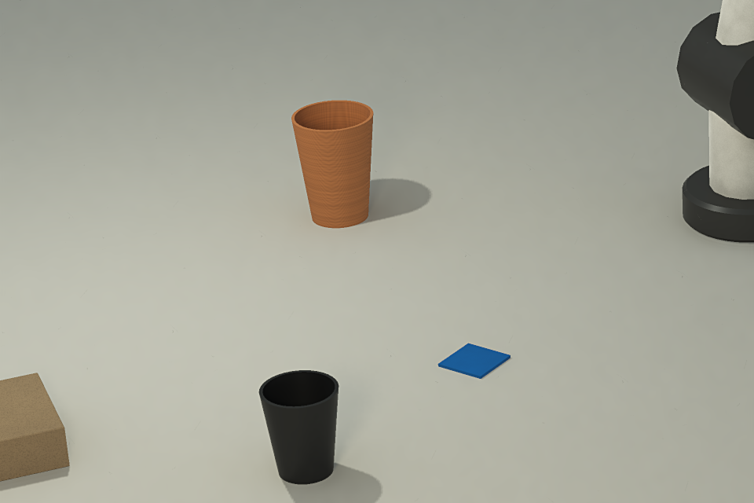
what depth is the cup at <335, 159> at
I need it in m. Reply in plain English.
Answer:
2.46 metres, roughly.
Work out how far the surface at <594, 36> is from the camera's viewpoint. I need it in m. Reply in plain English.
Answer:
That's 2.94 metres.
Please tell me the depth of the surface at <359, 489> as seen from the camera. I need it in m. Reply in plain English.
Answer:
It's roughly 2.03 metres from the lens.
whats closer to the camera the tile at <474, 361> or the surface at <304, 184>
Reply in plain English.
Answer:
It looks like the tile at <474, 361> is nearer.
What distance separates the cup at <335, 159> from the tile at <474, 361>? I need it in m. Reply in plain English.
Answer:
About 0.33 metres, straight-line.
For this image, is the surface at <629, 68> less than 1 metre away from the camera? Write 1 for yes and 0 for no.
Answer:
0
